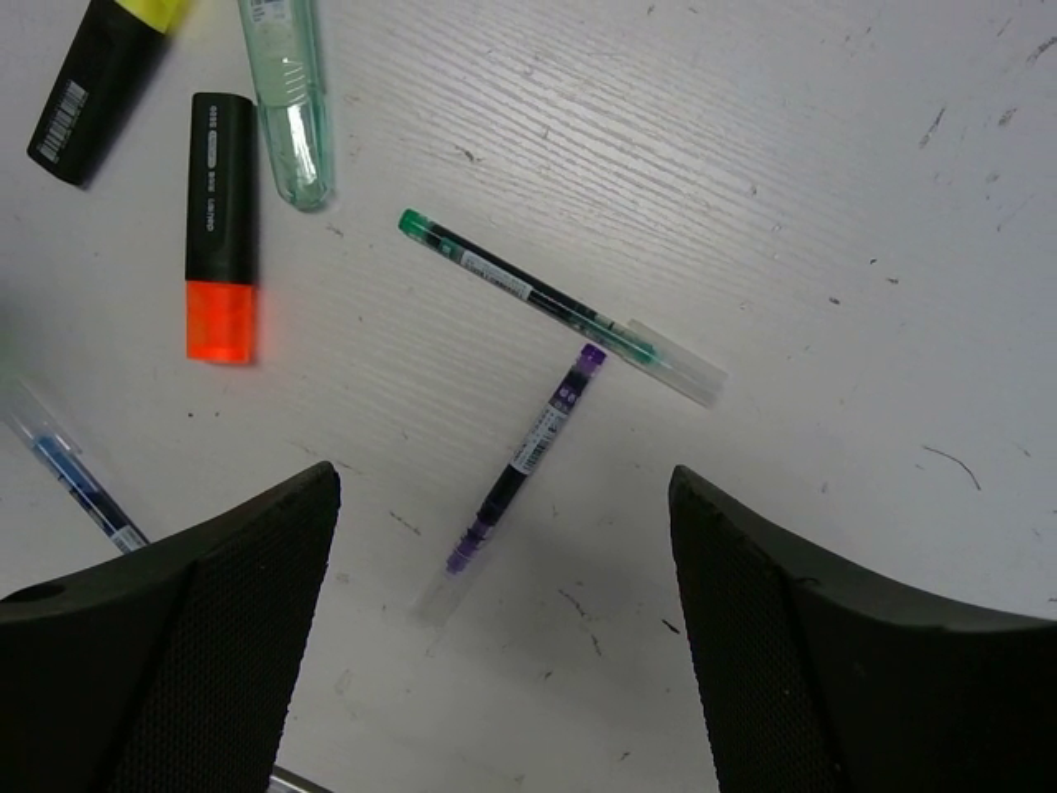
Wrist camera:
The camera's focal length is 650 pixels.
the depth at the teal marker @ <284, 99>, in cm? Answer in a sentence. The camera sees the teal marker @ <284, 99> at a depth of 24.6 centimetres.
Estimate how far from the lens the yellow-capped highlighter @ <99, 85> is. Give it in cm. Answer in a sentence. In this image, the depth of the yellow-capped highlighter @ <99, 85> is roughly 25.1 centimetres.
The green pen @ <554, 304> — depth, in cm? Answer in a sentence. The depth of the green pen @ <554, 304> is 25.2 centimetres.
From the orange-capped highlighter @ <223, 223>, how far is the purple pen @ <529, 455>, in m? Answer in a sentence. distance from the orange-capped highlighter @ <223, 223> to the purple pen @ <529, 455> is roughly 0.152 metres
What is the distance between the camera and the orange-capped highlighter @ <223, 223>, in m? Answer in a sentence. The orange-capped highlighter @ <223, 223> appears at a camera distance of 0.254 metres.
